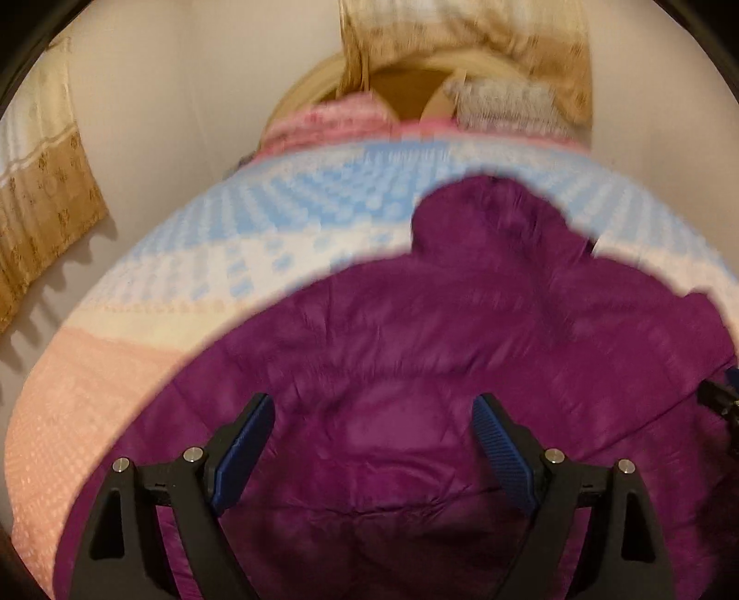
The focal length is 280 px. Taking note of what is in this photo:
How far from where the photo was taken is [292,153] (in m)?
0.934

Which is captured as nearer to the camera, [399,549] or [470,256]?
[399,549]

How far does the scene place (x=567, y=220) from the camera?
1.063ft

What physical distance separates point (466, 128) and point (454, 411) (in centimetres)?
126.3

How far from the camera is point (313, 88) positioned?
117.2cm

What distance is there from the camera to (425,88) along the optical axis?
1.094m

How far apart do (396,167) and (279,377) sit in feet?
1.791

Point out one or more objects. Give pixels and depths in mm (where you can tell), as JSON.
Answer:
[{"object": "grey pillow", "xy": [504, 106], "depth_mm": 918}, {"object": "bed cover", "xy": [277, 231], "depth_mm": 383}, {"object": "folded pink blanket", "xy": [324, 125], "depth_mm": 961}, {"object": "curtain", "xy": [42, 185]}]

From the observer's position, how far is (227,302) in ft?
0.910

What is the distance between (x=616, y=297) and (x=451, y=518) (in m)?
0.208

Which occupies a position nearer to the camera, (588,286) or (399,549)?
(399,549)

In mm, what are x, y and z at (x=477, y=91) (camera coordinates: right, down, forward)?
(494, -1070, 952)

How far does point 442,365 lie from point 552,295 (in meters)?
0.120

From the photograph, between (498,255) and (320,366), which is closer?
(320,366)

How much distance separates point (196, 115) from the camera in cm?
132.5

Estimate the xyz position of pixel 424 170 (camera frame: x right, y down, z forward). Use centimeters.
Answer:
(10.6, -30.2, 51.8)

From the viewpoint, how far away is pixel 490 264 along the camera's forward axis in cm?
21.9

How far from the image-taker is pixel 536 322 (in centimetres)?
17.3
